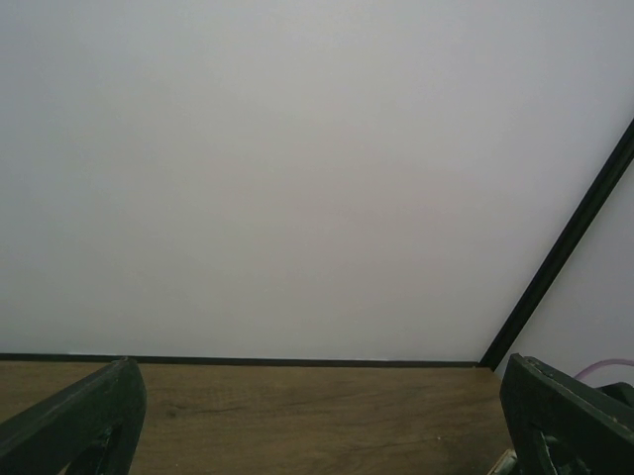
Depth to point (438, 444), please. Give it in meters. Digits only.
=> 0.635
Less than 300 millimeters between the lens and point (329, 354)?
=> No.
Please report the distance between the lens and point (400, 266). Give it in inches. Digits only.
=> 28.5
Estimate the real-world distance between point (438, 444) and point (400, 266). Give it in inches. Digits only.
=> 12.0
